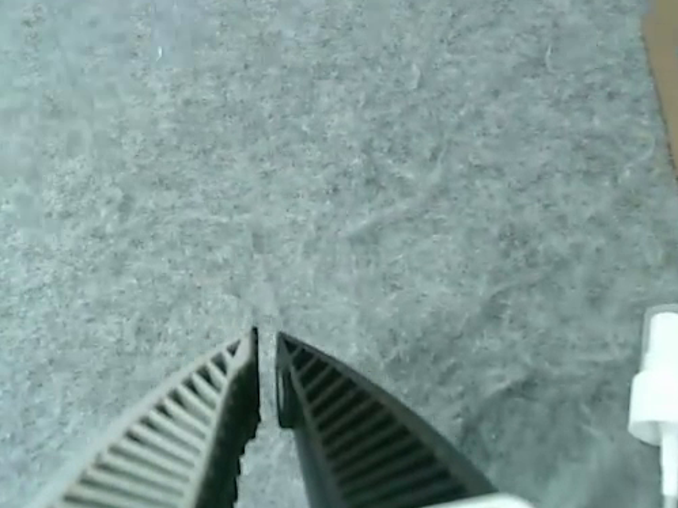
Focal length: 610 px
distance from camera to the spot at pixel (6, 505) = 0.217 m
the spot at pixel (163, 165) range from camera = 0.279 m
depth of the spot at pixel (125, 139) = 0.287 m
